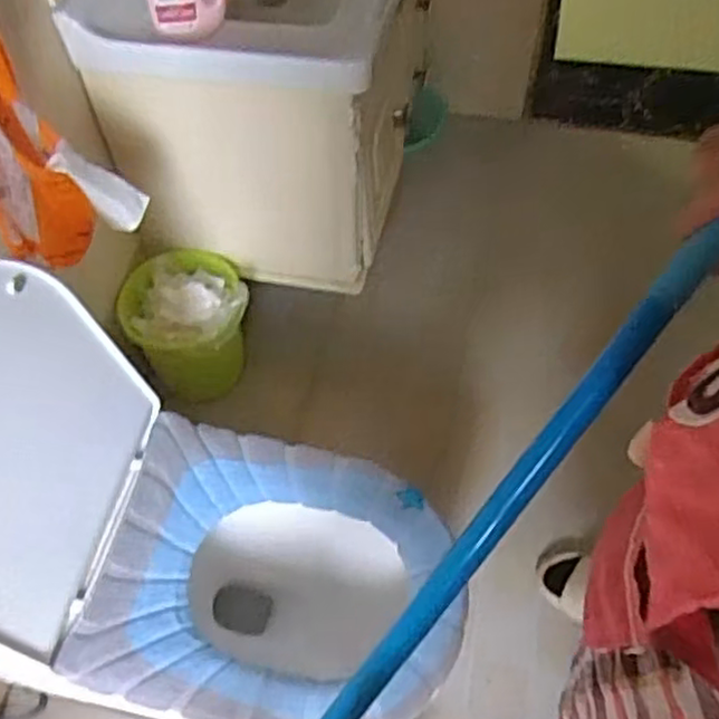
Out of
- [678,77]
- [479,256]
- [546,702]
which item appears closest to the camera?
[546,702]

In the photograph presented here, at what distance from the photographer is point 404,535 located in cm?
100.4

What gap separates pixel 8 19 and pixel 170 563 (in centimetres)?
78.2

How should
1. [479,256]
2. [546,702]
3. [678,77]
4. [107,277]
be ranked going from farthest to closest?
[678,77], [479,256], [107,277], [546,702]

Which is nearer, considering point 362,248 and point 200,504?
point 200,504

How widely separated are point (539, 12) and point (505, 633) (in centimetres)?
173.5

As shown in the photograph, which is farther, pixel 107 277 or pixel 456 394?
pixel 456 394

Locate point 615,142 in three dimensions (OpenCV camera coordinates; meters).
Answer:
(0.713, -0.609, 2.143)

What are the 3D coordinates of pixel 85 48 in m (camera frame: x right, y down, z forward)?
(-0.419, -0.474, 1.111)

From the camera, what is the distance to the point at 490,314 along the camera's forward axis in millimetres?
2061

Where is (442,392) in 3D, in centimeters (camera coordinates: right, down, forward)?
(22.6, 9.1, 209.3)

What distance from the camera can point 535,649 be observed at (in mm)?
1300

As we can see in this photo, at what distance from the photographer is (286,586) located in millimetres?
1202

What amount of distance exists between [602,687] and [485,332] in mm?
1597

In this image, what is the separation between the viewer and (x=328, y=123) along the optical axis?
124.3cm

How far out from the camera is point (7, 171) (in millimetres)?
1003

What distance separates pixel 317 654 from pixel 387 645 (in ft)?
1.947

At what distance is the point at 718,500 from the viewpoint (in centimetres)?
29.5

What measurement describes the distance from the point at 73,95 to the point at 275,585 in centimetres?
85.0

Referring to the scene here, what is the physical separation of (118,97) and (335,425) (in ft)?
3.591

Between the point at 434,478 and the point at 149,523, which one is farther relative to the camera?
the point at 434,478

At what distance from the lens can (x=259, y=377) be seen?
6.130 feet

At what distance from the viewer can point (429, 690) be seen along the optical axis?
35.27 inches
